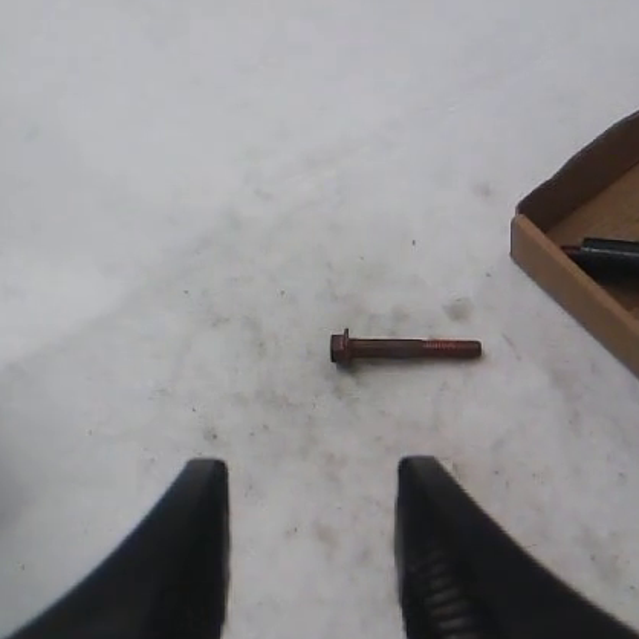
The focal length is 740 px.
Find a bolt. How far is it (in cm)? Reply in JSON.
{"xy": [347, 349], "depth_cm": 36.6}
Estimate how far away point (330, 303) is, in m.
0.394
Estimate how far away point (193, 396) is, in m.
0.381
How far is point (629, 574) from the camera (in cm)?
31.6
